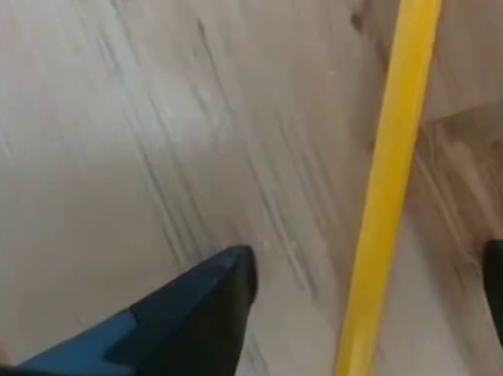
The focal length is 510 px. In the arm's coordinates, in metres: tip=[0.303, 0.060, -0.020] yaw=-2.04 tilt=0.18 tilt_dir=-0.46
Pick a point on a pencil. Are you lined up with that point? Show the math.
Pencil: at (396, 157)
Where the gripper would land: (361, 266)
Offset right in the image ≈ 0.006 m
Offset up in the image ≈ 0.026 m
Image right, in the arm's axes = (cos(yaw), sin(yaw)) = (cos(-2.04), sin(-2.04)) = (-0.452, -0.892)
Image up, in the arm's axes = (-sin(yaw), cos(yaw)) = (0.892, -0.452)
Move = offset right · image right + offset up · image up = 0.006 · (-0.452, -0.892) + 0.026 · (0.892, -0.452) = (0.020, -0.017) m
Target = tip + move = (0.303, 0.060) + (0.020, -0.017) = (0.323, 0.043) m
Distance to move = √(0.020² + (-0.017)²) = 0.026 m
Lined up (within 0.02 m)? 0.026 ≥ 0.02, so no
